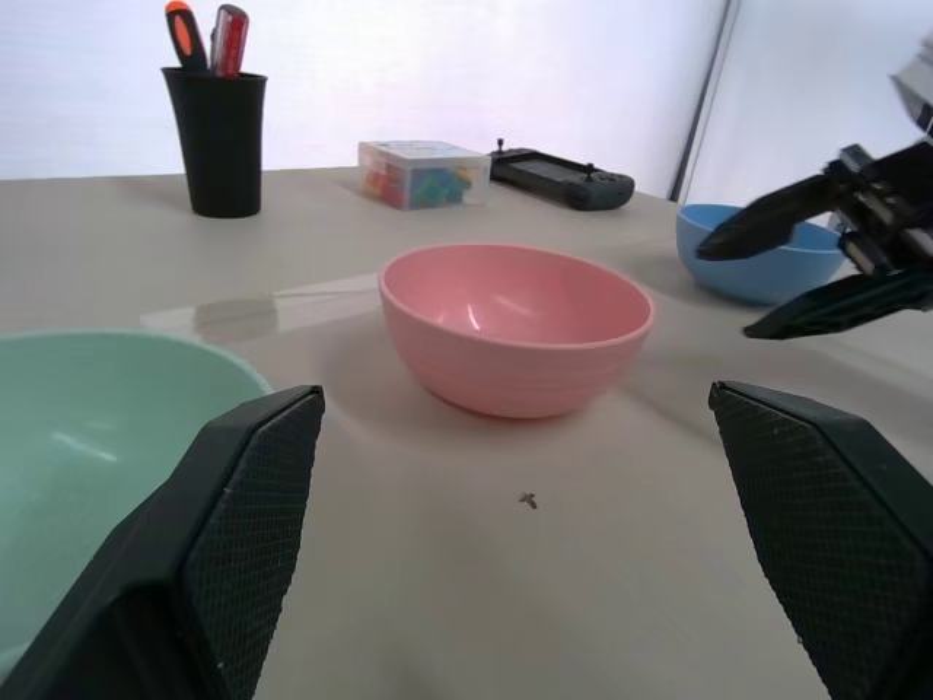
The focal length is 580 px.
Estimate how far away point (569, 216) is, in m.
0.681
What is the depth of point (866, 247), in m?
0.272
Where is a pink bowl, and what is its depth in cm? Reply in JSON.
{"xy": [515, 327], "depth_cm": 34.5}
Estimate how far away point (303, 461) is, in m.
0.093
